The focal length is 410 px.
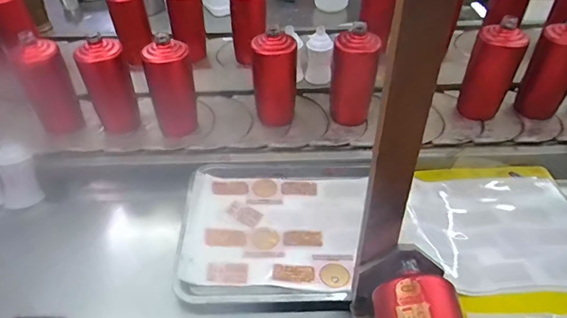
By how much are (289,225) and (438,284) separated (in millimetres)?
279

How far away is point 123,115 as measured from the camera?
78.9 cm

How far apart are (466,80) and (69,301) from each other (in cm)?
80.1

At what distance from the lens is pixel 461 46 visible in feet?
3.661

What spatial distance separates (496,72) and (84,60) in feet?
2.474

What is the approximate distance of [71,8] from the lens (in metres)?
1.339

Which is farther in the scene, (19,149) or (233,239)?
(19,149)

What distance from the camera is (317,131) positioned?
78.8 cm

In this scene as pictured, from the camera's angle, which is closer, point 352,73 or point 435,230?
point 435,230

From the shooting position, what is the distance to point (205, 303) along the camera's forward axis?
0.544 meters

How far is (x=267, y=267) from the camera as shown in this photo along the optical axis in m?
0.597

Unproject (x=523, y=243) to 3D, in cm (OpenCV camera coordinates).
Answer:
(36.3, 12.7, 63.8)

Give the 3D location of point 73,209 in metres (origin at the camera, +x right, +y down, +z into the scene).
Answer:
(-0.368, 0.088, 0.709)

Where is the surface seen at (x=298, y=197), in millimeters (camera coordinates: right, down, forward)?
(24, 64, 695)

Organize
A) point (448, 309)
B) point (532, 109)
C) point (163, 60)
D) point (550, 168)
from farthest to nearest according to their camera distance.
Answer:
1. point (532, 109)
2. point (550, 168)
3. point (163, 60)
4. point (448, 309)

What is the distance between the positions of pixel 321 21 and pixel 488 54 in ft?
2.224

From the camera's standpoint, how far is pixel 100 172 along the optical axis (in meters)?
0.742

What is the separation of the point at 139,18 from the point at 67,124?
32.8 centimetres

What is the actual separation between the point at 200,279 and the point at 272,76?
37.1 centimetres

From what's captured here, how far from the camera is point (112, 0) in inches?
36.46

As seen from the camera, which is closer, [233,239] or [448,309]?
[448,309]

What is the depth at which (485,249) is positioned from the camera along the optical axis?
623 mm

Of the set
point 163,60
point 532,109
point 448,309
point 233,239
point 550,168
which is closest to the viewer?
point 448,309
